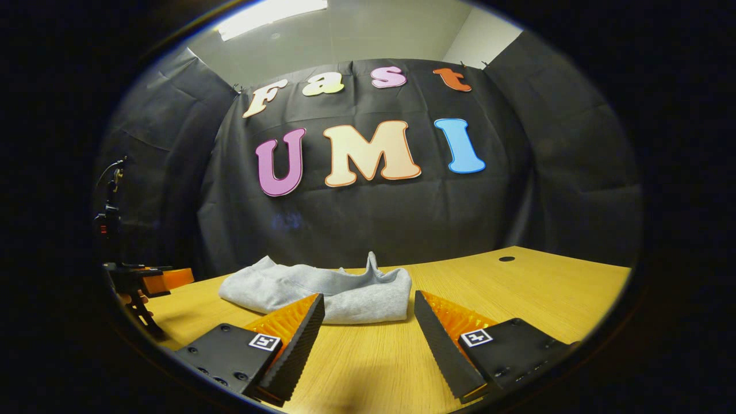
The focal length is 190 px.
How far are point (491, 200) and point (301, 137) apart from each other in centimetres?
86.1

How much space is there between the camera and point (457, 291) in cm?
34.4

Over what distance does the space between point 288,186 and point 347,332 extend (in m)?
0.662

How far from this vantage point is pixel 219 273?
2.334ft

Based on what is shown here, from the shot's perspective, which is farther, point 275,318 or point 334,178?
point 334,178

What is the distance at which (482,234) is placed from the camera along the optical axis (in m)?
0.628

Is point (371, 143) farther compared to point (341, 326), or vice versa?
point (371, 143)

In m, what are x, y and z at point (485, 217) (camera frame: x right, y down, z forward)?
(0.458, 0.021, 0.626)

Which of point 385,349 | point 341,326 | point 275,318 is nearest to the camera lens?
point 275,318

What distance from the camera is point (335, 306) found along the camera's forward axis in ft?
0.895

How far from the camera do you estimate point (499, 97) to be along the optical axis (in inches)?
24.50

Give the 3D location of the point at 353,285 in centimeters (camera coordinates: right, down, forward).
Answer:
(-3.2, 16.5, 34.2)

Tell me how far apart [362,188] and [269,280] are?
1.575ft

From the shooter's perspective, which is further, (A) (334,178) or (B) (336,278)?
(A) (334,178)

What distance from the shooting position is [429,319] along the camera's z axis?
10.4cm

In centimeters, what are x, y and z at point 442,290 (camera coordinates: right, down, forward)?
(16.8, 20.4, 36.6)

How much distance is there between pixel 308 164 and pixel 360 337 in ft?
2.304

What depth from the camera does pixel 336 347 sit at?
0.636ft

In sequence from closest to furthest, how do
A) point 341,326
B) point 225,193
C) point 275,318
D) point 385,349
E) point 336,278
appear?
point 275,318, point 385,349, point 341,326, point 336,278, point 225,193

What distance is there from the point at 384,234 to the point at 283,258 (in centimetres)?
46.6

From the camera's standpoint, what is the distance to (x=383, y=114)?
70.3cm

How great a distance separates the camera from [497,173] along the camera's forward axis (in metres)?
0.619

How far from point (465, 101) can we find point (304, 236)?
41.14 inches
